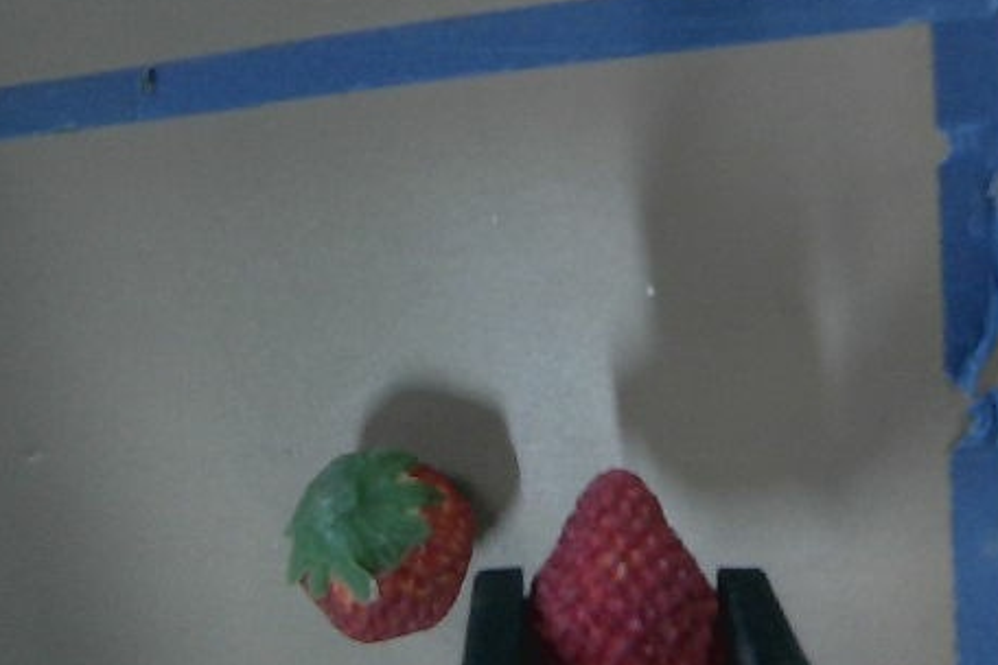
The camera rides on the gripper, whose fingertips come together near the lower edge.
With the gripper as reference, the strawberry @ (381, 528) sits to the left.
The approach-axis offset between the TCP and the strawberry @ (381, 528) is 9 mm.
